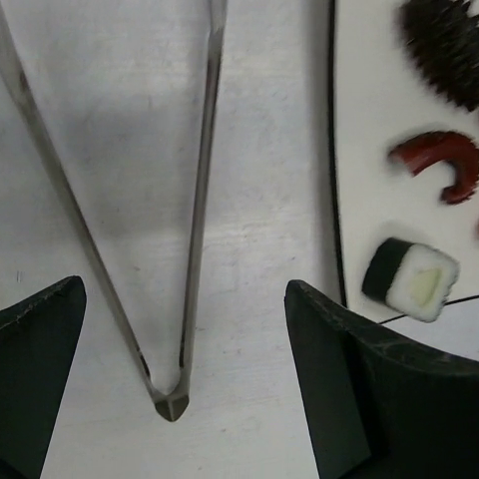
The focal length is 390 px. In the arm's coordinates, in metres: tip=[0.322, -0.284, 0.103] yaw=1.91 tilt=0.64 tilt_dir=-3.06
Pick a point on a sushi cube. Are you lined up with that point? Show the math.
Sushi cube: pixel (411, 276)
Spot straight below the gripper: (162, 234)
Gap right in the image: about 0.136 m
Gap up in the image: about -0.020 m
Image right, in the arm's axes = (cos(yaw), sin(yaw)) = (cos(1.91), sin(1.91)) = (-0.333, 0.943)
Image up, in the arm's axes = (-sin(yaw), cos(yaw)) = (-0.943, -0.333)
Move = gap right * image right + gap up * image up = 0.136 * (-0.333, 0.943) + (-0.020) * (-0.943, -0.333) = (-0.026, 0.135) m
Target = tip + move = (0.322, -0.284) + (-0.026, 0.135) = (0.296, -0.149) m
Length of the move = sqrt((-0.026)^2 + 0.135^2) = 0.137 m
Lined up (within 0.02 m)? 0.137 >= 0.02, so no
